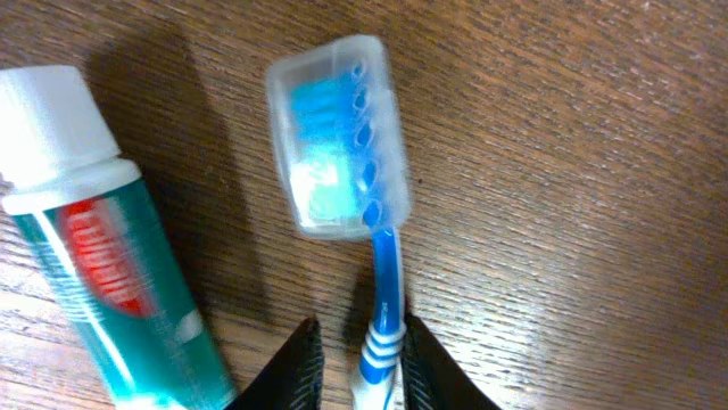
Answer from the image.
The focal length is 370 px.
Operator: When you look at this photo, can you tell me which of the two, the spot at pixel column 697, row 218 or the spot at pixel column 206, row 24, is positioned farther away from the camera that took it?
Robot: That's the spot at pixel column 697, row 218.
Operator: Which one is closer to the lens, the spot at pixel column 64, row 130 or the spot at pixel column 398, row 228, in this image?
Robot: the spot at pixel column 64, row 130
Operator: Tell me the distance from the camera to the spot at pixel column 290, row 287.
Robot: I'd estimate 0.09 m.
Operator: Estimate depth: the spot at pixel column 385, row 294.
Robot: Depth: 0.09 m.
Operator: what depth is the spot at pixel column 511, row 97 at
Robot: Its depth is about 0.08 m.
